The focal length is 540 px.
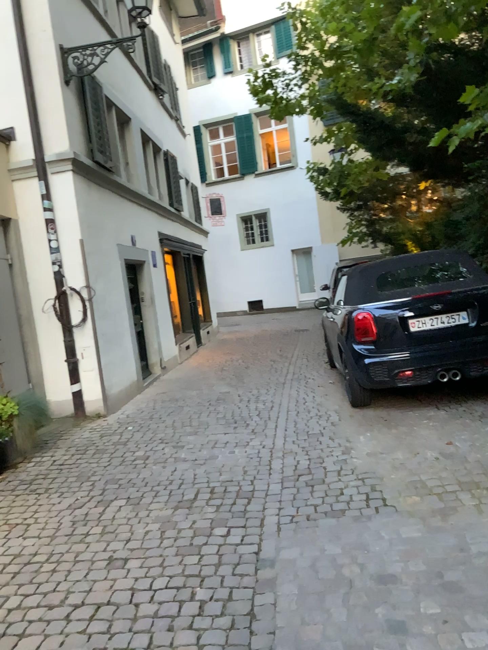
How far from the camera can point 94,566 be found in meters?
2.78

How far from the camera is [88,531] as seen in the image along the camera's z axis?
3203mm

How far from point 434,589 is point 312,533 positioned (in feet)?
2.49

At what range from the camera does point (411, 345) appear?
495 centimetres

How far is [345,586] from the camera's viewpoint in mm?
2342

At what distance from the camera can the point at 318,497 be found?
131 inches

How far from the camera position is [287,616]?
220 cm

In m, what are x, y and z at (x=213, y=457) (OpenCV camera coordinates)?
(-0.23, 1.11, 4.33)

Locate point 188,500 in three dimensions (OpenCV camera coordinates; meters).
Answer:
(-0.35, 1.17, 3.50)

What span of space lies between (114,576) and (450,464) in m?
2.17

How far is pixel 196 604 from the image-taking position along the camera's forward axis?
238 centimetres

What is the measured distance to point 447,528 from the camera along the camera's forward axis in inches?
107

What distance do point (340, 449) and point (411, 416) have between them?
0.89m

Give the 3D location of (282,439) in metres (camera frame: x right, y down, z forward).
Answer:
(0.33, 1.03, 4.59)

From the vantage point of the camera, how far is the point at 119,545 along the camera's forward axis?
2971 millimetres
